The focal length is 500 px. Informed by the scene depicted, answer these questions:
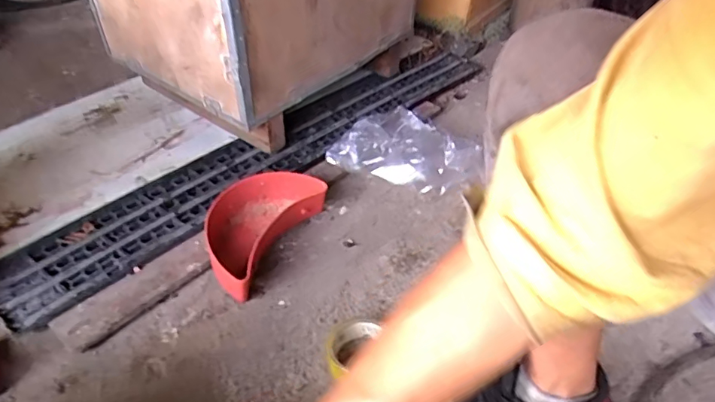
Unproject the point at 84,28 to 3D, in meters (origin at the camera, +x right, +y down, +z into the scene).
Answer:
(-0.899, -0.569, 1.650)

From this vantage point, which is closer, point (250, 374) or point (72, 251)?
point (250, 374)

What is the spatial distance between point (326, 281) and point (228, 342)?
18.8 cm

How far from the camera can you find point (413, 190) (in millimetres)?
1008

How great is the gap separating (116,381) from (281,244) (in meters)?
0.34

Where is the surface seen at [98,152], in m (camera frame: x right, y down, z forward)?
(-0.534, -0.100, 1.031)

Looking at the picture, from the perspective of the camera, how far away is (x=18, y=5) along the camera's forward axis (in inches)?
72.22

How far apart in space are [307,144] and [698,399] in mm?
813

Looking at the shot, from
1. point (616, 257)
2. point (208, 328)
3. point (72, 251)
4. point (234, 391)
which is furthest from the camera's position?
point (72, 251)

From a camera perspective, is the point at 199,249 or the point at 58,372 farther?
the point at 199,249

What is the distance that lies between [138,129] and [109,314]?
19.01 inches

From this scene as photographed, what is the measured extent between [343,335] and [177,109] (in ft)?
2.37

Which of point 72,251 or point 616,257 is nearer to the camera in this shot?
point 616,257

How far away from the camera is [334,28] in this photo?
102.6 cm

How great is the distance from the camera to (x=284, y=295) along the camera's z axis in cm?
82.5

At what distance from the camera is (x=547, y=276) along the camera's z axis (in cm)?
28.6

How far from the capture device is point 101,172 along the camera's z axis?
1010 millimetres

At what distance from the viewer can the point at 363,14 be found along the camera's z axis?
1.08 meters

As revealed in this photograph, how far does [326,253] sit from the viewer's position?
0.91 meters

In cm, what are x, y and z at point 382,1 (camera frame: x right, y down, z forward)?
(5.6, -44.4, 111.2)

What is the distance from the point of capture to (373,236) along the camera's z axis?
0.94 metres

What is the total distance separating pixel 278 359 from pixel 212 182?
1.376ft

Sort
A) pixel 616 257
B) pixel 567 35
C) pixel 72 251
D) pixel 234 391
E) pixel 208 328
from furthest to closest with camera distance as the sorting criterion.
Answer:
pixel 72 251 → pixel 208 328 → pixel 234 391 → pixel 567 35 → pixel 616 257
